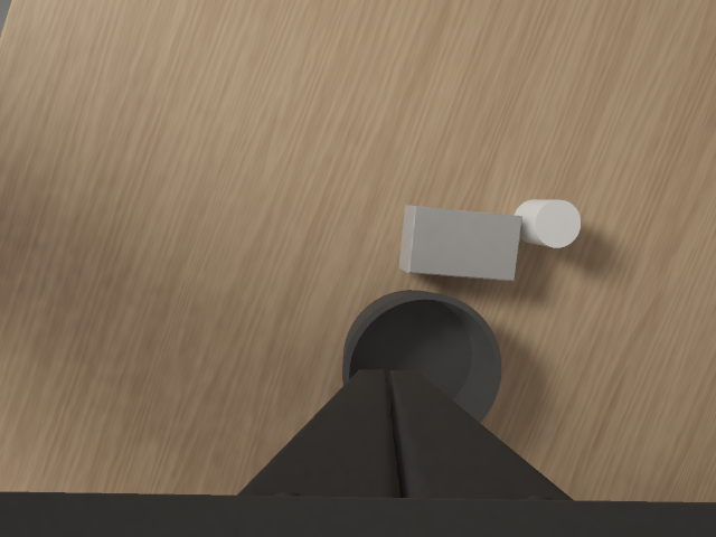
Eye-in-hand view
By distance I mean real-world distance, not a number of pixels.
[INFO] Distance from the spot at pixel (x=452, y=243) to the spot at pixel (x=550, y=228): 3.8 cm
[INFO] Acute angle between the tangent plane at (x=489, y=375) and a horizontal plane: 83°
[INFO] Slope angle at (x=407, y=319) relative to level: 0°
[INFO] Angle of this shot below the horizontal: 80°
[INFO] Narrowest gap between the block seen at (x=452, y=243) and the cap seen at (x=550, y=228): 0.4 cm
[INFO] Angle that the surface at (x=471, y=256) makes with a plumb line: 90°
